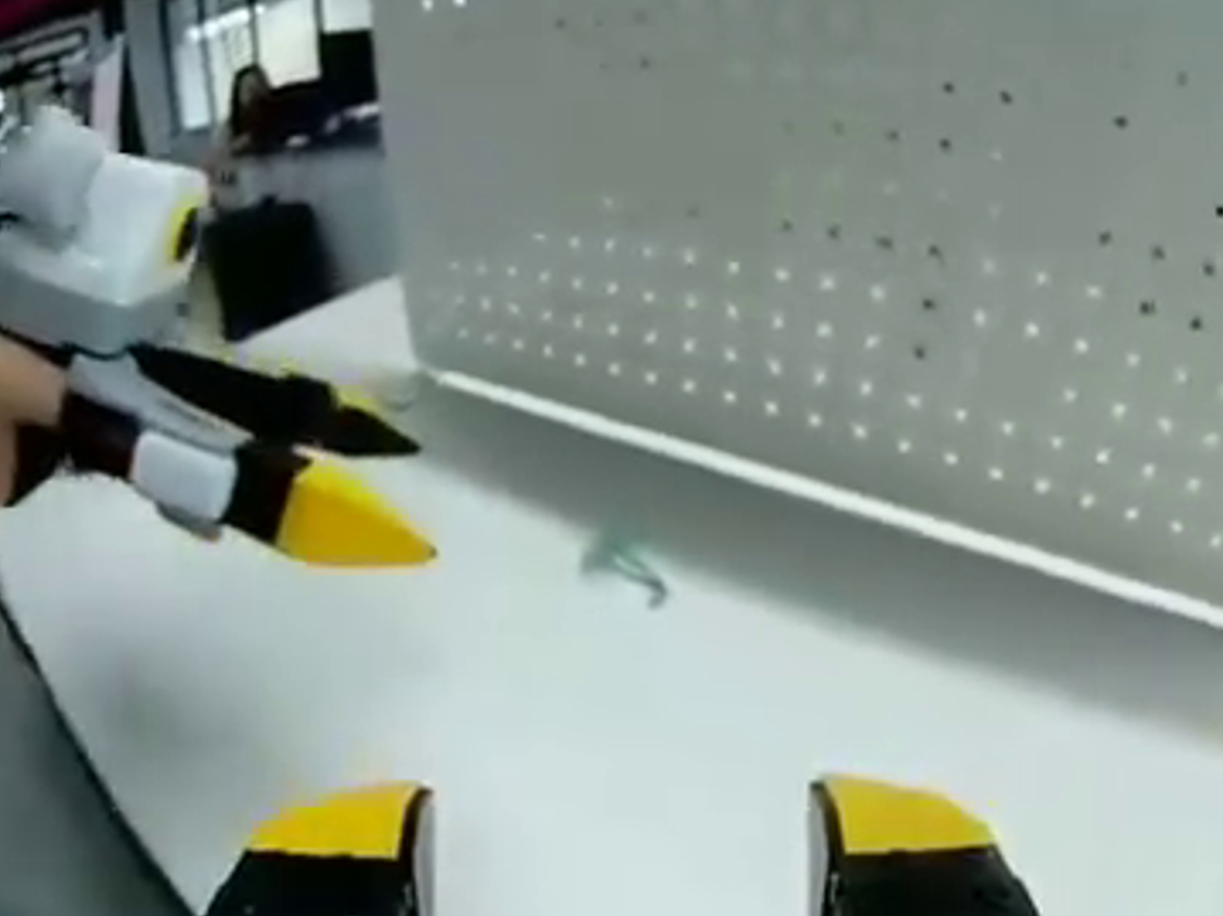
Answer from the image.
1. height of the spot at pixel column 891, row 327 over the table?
11.1 cm
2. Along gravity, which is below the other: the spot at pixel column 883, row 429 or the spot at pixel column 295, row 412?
the spot at pixel column 883, row 429
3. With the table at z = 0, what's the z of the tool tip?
12.7 cm
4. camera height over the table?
24.2 cm
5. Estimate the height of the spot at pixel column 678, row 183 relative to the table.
16.8 cm
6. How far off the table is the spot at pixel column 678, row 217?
14.9 cm
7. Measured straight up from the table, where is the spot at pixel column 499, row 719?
0.0 cm
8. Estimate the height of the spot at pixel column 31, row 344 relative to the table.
18.4 cm
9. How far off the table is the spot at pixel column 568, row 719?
0.0 cm
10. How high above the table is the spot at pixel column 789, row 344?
8.9 cm
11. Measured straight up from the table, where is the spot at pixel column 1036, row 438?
7.4 cm
